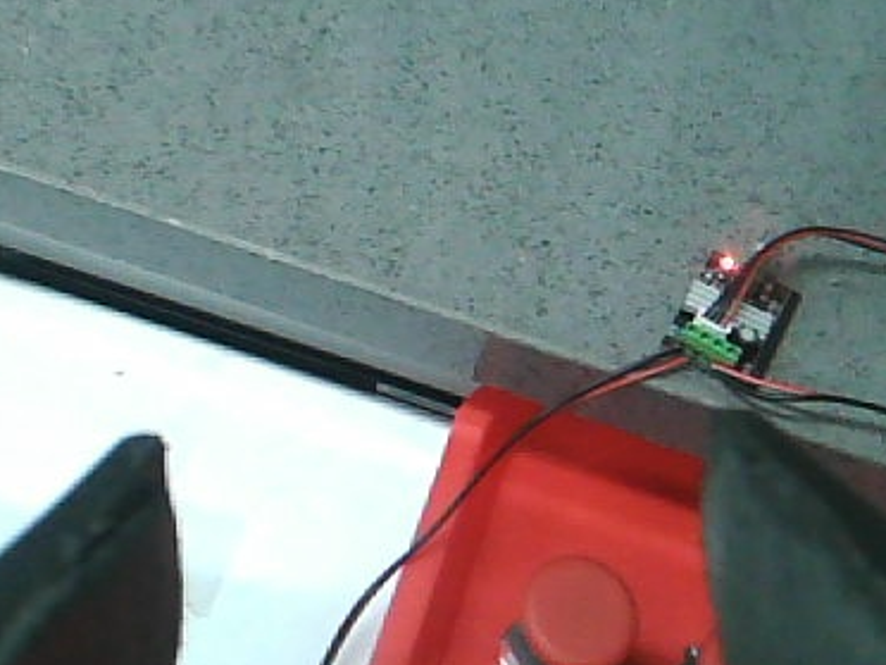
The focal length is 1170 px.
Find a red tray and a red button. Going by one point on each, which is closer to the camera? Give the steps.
Red tray: pixel (591, 492), depth ≈ 48.1 cm
Red button: pixel (582, 611), depth ≈ 37.4 cm
Compare the depths: 37.4 < 48.1
Closer: red button
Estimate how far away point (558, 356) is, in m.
0.42
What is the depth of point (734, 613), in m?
0.10
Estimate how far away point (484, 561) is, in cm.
46.1
